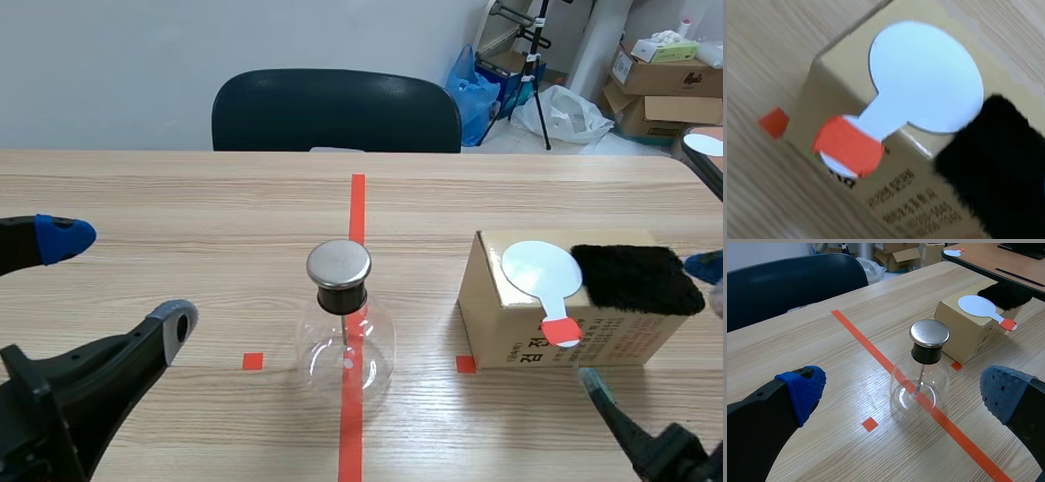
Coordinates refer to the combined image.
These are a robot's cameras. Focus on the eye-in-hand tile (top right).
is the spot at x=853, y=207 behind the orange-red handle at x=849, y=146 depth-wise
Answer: Yep
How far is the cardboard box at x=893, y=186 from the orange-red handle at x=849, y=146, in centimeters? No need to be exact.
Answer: 6 cm
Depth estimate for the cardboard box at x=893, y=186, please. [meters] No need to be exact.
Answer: 0.24 m
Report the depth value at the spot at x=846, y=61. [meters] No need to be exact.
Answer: 0.21 m
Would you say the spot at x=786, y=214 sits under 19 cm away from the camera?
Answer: Nope
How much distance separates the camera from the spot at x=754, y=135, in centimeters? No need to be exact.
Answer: 28 cm
